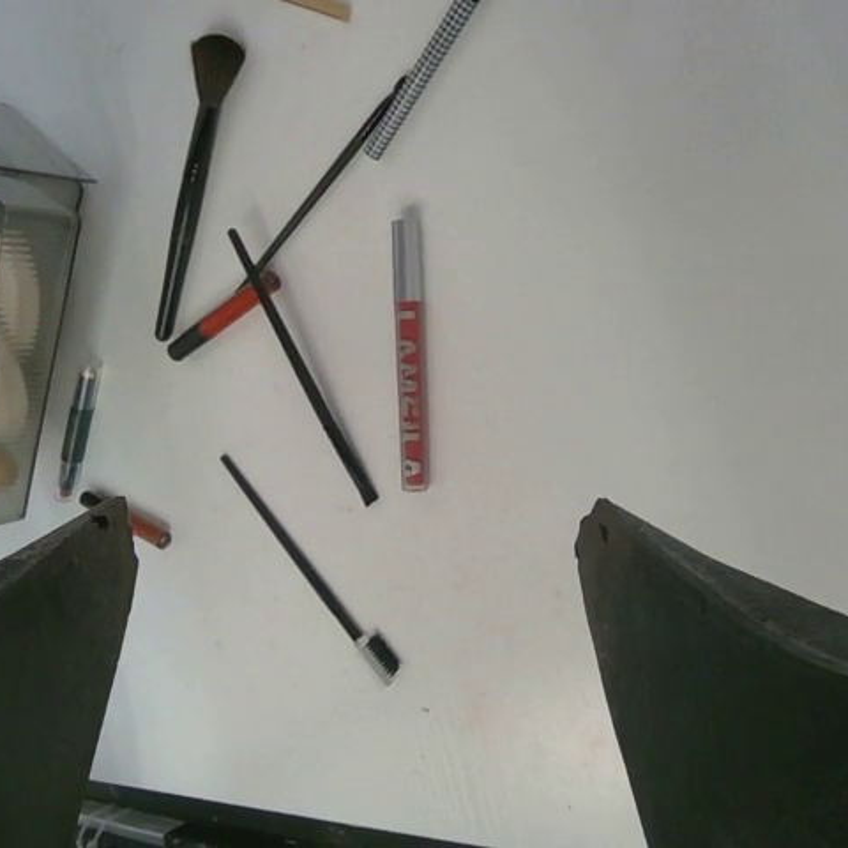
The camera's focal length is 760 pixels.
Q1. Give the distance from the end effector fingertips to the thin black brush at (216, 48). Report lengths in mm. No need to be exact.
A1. 380

